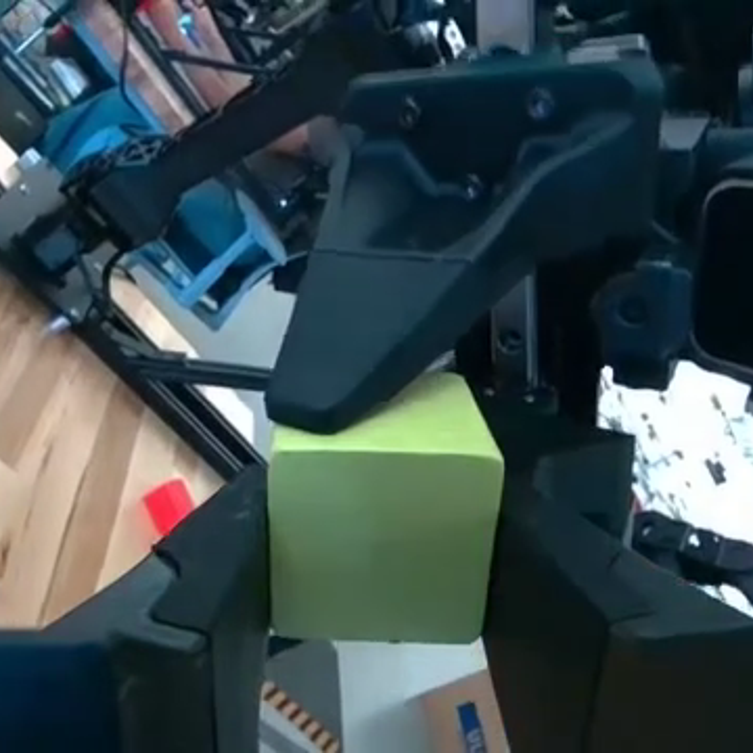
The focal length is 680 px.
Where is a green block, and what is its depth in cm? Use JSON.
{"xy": [383, 490], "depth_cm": 8.8}
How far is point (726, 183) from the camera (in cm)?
13.9
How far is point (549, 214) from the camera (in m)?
0.131
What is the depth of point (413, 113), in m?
0.151
